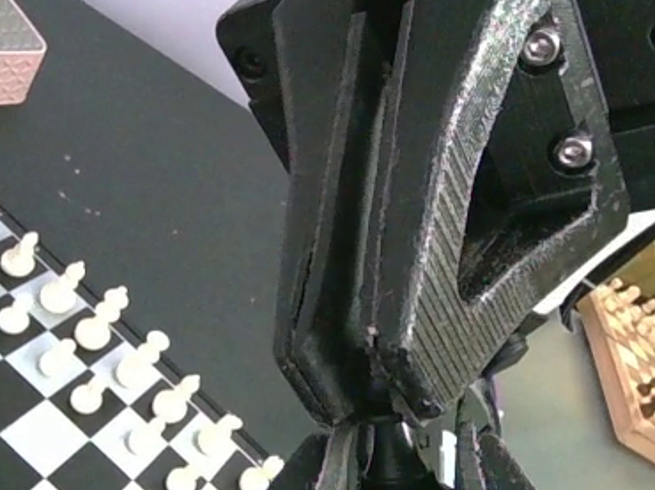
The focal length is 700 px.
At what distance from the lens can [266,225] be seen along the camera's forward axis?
627 mm

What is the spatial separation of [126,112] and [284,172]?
0.161 metres

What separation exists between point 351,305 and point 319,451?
1.9cm

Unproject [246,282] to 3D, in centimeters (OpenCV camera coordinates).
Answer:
(-6.3, 2.9, 56.2)

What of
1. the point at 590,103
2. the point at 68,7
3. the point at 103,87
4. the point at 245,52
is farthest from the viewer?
the point at 68,7

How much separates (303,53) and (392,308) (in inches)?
2.13

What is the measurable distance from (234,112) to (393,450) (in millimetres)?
666

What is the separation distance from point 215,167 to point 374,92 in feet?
1.782

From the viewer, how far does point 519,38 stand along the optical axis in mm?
102

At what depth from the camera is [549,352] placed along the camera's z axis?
30.62 inches

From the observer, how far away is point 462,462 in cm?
8.0

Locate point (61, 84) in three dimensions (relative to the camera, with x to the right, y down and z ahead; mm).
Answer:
(-218, -133, 591)

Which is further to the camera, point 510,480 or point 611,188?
point 611,188

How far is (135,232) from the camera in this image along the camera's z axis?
526mm

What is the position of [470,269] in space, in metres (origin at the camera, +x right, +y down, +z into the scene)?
(0.022, 0.004, 0.105)

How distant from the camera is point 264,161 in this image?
0.695 metres

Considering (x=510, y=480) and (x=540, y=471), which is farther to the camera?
(x=540, y=471)

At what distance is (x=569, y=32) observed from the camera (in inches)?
4.47

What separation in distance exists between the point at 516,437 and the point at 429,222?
577 millimetres

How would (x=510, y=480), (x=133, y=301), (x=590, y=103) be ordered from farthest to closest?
(x=133, y=301) > (x=590, y=103) > (x=510, y=480)

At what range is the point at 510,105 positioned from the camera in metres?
0.119

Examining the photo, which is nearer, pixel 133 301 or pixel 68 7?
pixel 133 301

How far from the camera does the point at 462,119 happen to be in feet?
0.296
